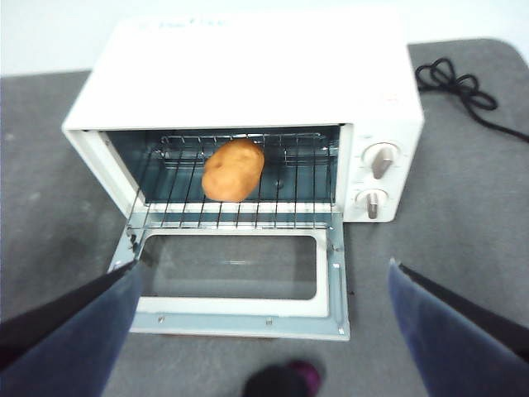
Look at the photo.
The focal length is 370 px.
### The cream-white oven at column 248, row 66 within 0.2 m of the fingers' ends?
no

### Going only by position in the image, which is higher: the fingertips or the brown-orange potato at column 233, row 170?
the brown-orange potato at column 233, row 170

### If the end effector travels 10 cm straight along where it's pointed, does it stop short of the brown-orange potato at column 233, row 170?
yes

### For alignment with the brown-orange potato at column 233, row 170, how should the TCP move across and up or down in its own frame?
4.3 cm left, 5.2 cm down

